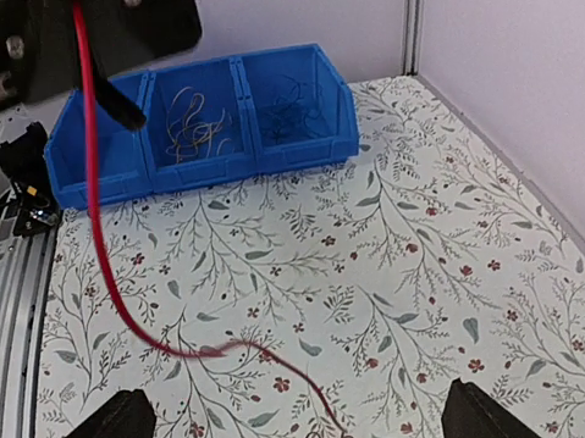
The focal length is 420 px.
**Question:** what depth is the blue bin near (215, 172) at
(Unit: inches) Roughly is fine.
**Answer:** Maybe 23 inches.

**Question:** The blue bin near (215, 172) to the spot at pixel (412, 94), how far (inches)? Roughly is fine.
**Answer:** It's about 17 inches.

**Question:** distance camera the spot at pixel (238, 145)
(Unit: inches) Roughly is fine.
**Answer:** It's roughly 26 inches from the lens.

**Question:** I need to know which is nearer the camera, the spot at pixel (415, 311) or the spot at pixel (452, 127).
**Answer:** The spot at pixel (415, 311) is in front.

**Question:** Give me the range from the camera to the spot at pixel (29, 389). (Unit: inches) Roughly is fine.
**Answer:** I'd say 15 inches.

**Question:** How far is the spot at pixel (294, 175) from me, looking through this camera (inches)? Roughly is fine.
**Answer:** Approximately 24 inches.

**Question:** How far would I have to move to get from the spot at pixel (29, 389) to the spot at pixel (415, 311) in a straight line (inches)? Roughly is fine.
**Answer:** Best guess: 18 inches.

